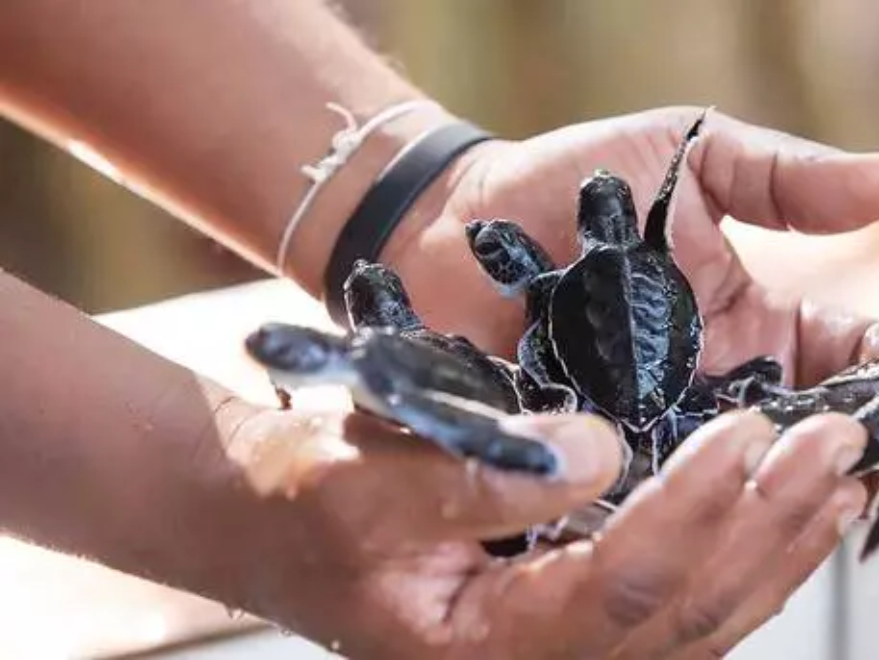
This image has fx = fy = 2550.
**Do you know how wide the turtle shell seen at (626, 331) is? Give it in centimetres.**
Something like 3.7 centimetres.

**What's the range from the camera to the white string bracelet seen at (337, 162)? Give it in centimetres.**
Approximately 73.8 centimetres.

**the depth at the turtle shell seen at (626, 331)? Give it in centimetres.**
About 62.6 centimetres.

